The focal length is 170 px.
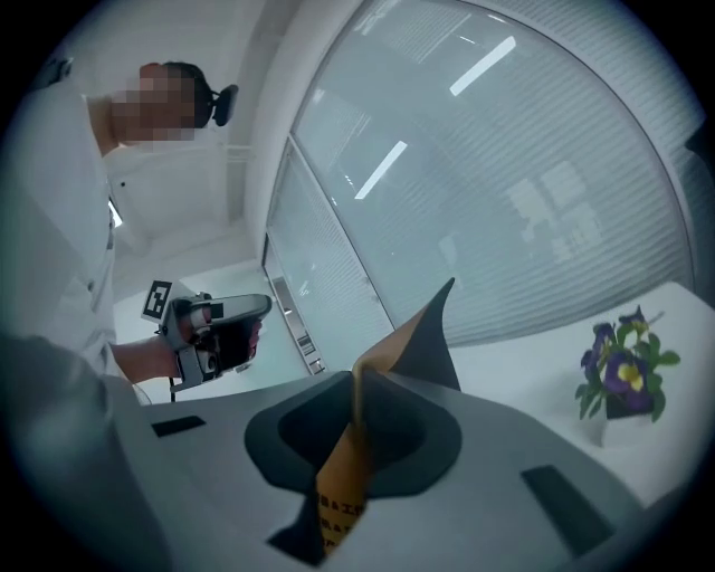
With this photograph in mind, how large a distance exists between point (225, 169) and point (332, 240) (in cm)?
203.4

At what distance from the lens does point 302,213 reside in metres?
1.06

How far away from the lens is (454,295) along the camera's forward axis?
19.79 inches

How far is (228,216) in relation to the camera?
2226mm

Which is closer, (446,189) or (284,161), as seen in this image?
(446,189)

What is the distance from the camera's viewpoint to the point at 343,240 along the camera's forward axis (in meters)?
0.83

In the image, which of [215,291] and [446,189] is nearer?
[446,189]

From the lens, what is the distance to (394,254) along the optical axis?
2.083 ft

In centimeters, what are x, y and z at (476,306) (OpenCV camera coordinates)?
(35.9, 6.4, 45.5)

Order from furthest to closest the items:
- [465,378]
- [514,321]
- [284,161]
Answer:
[284,161]
[465,378]
[514,321]

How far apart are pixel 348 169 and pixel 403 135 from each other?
303 mm

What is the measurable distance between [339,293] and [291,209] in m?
0.76

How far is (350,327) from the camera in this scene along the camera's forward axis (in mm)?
1008

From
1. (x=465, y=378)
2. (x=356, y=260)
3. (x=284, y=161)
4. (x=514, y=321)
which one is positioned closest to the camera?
(x=514, y=321)

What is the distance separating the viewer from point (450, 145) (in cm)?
36.4

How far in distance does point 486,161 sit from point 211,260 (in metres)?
3.06

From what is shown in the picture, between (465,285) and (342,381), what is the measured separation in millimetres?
509

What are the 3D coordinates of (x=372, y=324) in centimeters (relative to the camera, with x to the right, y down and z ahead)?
(6.9, 19.8, 84.4)

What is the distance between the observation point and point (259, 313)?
204 millimetres

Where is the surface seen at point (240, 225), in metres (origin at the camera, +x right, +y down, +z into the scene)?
(-2.014, -1.032, 2.442)

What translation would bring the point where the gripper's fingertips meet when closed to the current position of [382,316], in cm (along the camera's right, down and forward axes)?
(11.7, 9.2, 66.8)

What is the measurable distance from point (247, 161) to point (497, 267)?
8.381 ft

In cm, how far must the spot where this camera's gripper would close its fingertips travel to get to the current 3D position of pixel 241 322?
17.2

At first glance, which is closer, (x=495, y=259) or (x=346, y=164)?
(x=495, y=259)

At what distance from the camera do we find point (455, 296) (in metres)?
0.50

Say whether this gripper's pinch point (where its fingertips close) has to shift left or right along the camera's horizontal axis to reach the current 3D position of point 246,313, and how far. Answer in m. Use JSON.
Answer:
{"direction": "left", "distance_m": 0.137}

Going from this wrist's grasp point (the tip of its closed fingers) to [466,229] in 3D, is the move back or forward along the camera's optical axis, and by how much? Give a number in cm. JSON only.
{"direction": "forward", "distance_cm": 31.4}
